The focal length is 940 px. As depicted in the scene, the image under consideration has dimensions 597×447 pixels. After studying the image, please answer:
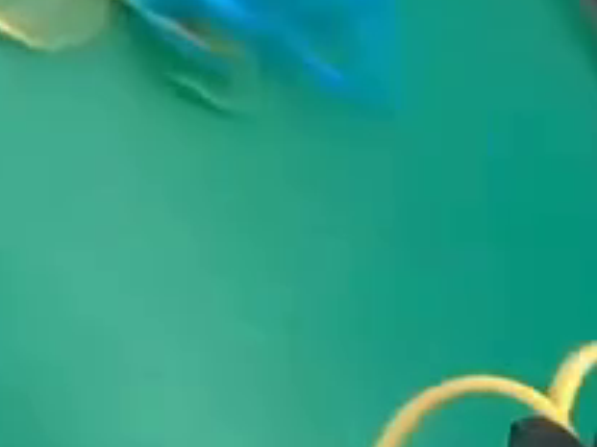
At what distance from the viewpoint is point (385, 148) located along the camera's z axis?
296mm

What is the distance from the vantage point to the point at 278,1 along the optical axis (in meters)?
0.294

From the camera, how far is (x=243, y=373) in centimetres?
26.0

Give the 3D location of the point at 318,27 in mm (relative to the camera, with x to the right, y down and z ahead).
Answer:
(8, -60, 301)

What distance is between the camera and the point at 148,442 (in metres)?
0.248

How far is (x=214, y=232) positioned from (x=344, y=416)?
0.207 ft

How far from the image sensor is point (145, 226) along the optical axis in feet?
0.888

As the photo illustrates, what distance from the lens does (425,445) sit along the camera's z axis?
0.855ft

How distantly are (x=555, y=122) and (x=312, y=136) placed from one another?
0.280 feet

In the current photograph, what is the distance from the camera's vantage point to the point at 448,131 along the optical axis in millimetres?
304

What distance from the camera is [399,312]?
0.903 feet

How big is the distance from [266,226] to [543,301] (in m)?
0.088

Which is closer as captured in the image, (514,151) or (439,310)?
(439,310)

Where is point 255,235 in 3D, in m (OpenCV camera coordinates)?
(-0.011, 0.004, 0.276)

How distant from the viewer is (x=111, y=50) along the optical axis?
0.951 feet

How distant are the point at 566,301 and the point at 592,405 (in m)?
0.034

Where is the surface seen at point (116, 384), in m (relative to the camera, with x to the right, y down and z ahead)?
(-0.045, 0.042, 0.252)

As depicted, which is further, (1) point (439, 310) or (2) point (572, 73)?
(2) point (572, 73)

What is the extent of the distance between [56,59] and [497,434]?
0.163 m

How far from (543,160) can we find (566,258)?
0.115 ft
